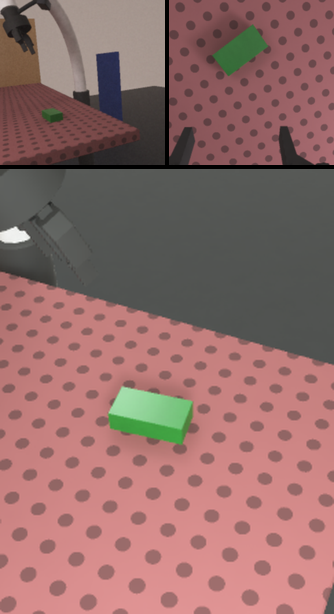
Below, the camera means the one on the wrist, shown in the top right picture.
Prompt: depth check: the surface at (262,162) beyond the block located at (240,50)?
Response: yes

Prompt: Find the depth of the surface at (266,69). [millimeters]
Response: 365 mm

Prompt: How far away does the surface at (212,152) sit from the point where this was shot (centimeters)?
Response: 37.7 cm

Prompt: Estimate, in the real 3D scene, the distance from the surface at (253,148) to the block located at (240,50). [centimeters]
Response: 18.7 cm

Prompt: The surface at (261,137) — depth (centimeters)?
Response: 38.4 cm

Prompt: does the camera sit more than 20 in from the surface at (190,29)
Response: no

